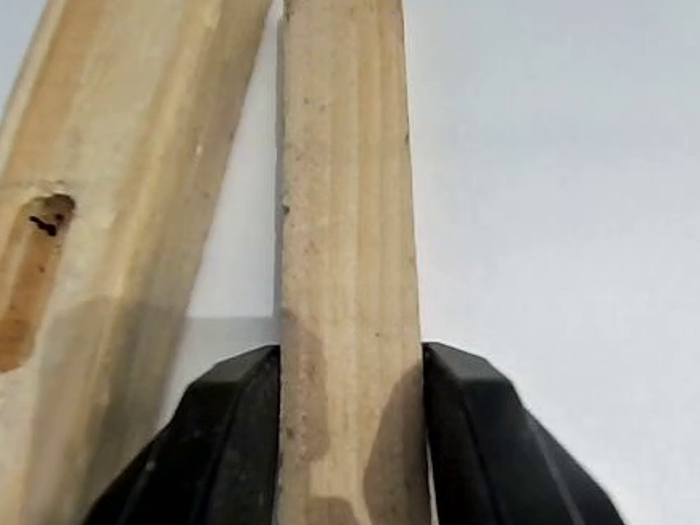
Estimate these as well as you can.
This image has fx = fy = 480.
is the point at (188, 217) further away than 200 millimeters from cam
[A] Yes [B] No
[B]
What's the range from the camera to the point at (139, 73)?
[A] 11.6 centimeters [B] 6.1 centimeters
[A]
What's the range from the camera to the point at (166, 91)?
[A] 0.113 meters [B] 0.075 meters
[A]
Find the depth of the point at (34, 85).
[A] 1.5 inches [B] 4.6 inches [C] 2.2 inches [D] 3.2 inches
[B]
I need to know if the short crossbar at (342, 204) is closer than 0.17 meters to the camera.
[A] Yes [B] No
[A]
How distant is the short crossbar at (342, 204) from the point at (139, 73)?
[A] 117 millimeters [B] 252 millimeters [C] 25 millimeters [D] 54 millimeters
[D]
